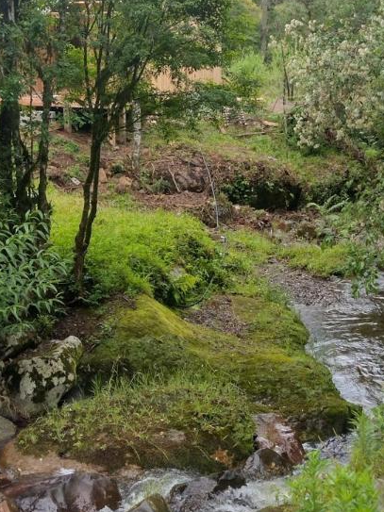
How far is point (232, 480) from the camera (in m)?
5.809
